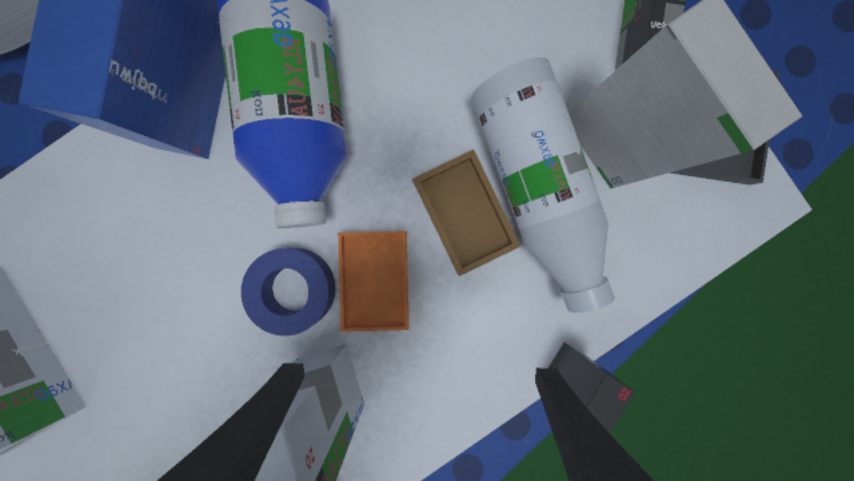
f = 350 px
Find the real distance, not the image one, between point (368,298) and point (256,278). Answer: 76 mm
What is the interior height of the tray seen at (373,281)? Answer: 9 mm
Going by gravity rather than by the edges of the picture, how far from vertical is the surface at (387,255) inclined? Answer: 90°
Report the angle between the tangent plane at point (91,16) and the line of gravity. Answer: 90°
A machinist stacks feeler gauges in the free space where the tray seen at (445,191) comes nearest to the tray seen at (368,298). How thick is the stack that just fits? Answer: 19 mm
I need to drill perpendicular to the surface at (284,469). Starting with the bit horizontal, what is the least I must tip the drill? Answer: 89°
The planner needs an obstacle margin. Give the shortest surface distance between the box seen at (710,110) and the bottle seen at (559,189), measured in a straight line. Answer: 10 mm
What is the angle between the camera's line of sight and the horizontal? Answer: 90°
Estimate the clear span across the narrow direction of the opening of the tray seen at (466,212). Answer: 39 mm
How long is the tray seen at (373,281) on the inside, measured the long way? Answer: 64 mm
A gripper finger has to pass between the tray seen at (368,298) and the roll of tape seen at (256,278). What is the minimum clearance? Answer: 5 mm
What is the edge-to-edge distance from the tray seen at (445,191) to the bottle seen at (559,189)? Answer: 4 mm
